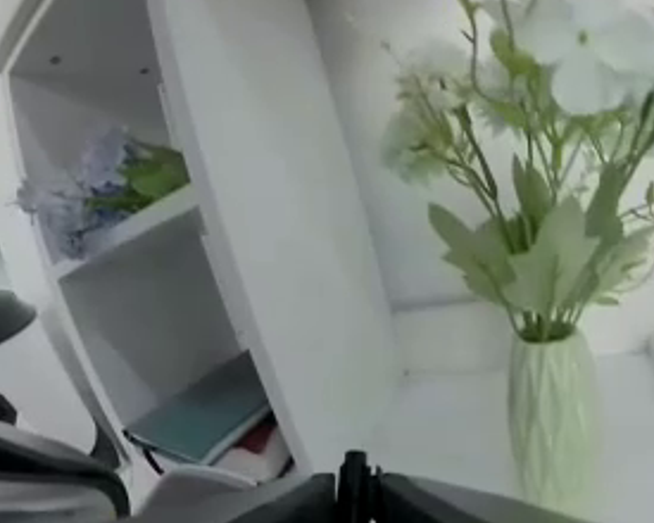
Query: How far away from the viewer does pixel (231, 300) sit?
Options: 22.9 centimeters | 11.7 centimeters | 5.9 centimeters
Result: 22.9 centimeters
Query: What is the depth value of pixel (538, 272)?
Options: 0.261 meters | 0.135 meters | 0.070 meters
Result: 0.135 meters
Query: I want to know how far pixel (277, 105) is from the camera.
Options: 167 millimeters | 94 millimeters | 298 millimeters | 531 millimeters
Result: 298 millimeters
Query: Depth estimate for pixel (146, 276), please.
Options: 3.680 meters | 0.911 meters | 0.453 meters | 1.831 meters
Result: 0.453 meters
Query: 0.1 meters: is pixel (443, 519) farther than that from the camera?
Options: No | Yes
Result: No
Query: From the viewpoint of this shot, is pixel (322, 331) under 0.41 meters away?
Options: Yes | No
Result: Yes
